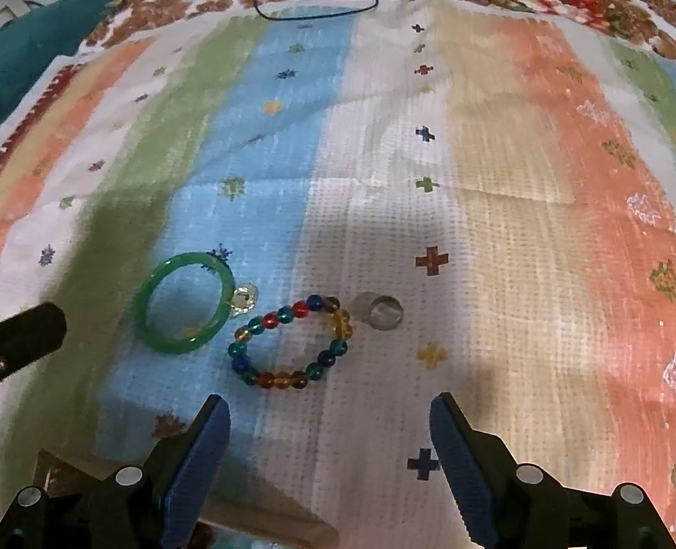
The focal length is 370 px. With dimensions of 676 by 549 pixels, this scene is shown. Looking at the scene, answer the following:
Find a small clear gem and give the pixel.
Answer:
(244, 298)

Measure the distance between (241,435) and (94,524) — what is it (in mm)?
139

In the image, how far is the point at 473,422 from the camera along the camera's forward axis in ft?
0.564

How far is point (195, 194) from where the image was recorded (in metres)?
0.279

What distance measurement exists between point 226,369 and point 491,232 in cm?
18.5

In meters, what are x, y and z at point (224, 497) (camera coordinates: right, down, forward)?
(-0.061, 0.118, 0.167)

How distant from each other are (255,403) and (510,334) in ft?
0.485

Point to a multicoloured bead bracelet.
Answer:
(290, 343)

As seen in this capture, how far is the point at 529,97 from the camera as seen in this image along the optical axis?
12.10 inches

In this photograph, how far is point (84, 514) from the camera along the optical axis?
0.058 m

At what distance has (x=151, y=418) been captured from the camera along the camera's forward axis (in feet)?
0.630

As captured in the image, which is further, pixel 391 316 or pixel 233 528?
pixel 391 316

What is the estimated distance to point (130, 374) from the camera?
0.682 feet

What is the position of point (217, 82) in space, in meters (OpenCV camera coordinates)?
(-0.135, -0.222, 0.370)

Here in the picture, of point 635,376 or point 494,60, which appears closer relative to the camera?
point 635,376

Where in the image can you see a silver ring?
(381,310)

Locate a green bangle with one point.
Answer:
(185, 301)

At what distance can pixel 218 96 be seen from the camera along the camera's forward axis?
35.3cm

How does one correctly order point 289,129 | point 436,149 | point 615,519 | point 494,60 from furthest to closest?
point 494,60
point 289,129
point 436,149
point 615,519

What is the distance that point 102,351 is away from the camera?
0.712 ft

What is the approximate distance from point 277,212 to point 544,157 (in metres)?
0.215
